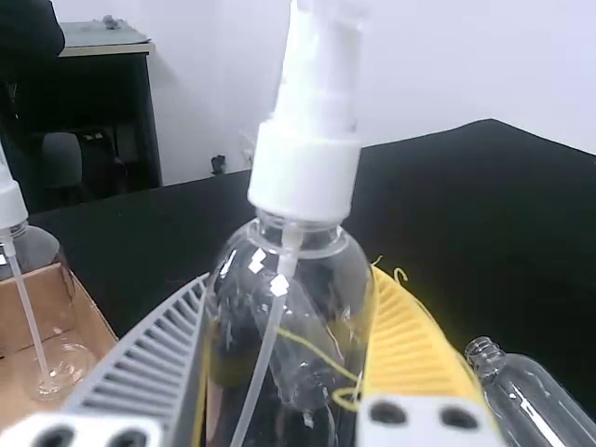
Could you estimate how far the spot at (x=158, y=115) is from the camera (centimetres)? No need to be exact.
It's 155 centimetres away.
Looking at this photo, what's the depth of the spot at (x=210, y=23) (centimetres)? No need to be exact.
Estimated at 141 centimetres.
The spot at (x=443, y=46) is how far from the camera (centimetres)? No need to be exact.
76 centimetres.
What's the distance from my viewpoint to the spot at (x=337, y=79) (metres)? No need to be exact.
It's about 0.09 metres away.
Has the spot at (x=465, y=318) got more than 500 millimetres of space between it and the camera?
no
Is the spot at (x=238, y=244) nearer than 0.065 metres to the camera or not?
no
